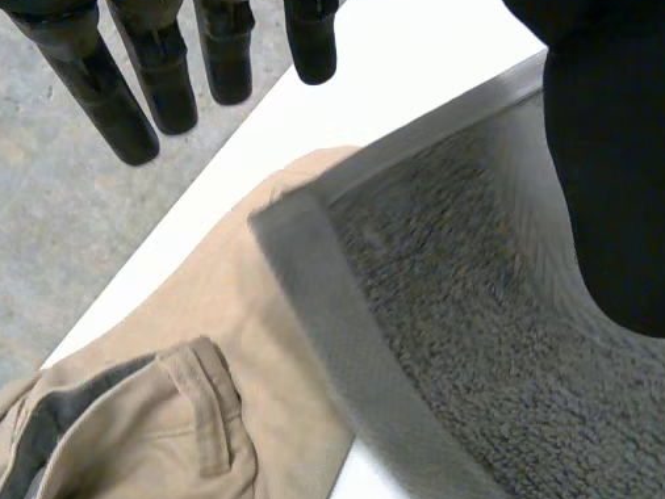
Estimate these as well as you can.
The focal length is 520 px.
**What is the direct line distance between the spot at <300, 159> and the spot at <271, 370>? In centimetres, please. Just the number.**
16.0

**Tell me the distance between the camera and the spot at <4, 172>. In centimetres, please. Just the number.**
47.0

**If I'm looking through this camera, how far away is the spot at <271, 368>? In centimetres, please. Just the number.**
21.4

**Say whether the spot at <44, 378> is located less than 14 centimetres from the camera that shot this.**
no

**Need depth of the spot at <271, 370> from the camera. In centimetres, please. Just the number.**
21.3

**I need the actual distance from the spot at <36, 336> to the spot at <271, 368>, not the on-screen one. In centimetres, please. Just the number.**
41.8

**More than 20 centimetres between the camera and the spot at <36, 336>?**
yes

**Could you estimate how far the spot at <1, 301> is from the camera? In centimetres, please. Just the number.**
49.8

